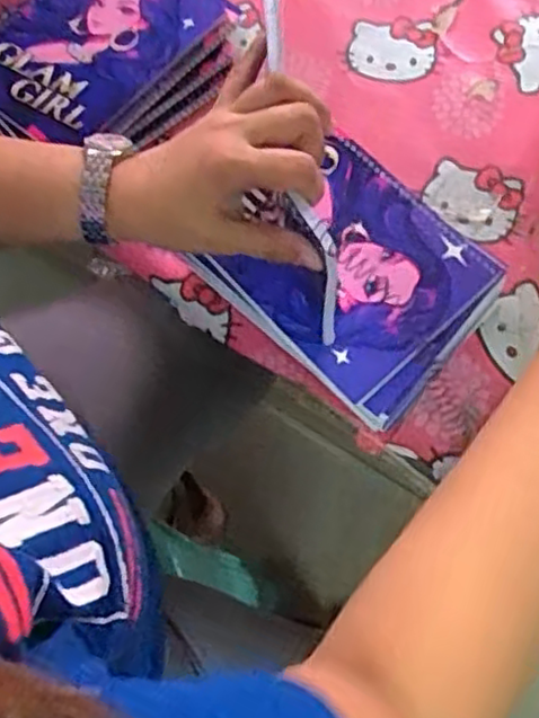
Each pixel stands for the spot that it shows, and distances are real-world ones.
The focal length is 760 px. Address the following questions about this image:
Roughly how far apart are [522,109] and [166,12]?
1.068 ft

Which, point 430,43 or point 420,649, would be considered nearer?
point 420,649

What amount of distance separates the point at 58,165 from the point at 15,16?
299mm

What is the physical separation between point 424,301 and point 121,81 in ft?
1.044

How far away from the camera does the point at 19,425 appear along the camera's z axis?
1.063ft

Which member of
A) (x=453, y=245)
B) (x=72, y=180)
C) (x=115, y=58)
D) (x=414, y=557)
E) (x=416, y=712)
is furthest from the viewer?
(x=115, y=58)

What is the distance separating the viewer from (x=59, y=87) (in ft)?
2.041

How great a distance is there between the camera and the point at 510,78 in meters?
0.664

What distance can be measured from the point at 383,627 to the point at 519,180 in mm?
414

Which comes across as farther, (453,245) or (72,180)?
(453,245)

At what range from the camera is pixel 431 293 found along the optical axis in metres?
0.538

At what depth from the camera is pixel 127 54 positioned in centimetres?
63.2

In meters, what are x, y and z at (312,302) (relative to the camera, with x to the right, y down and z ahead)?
(0.030, -0.039, 0.517)

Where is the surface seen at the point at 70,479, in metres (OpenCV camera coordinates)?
(-0.083, 0.050, 0.320)

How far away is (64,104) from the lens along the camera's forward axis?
2.021 feet

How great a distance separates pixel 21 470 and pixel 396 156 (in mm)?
449

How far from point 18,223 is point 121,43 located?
0.923 ft

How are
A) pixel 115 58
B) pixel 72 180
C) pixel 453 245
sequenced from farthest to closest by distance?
1. pixel 115 58
2. pixel 453 245
3. pixel 72 180

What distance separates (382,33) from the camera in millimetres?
677

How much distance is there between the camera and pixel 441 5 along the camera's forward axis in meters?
0.681

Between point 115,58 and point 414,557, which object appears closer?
point 414,557

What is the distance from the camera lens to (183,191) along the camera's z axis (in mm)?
408

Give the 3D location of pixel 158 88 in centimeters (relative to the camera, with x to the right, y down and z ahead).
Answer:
(-9.4, -22.8, 62.2)
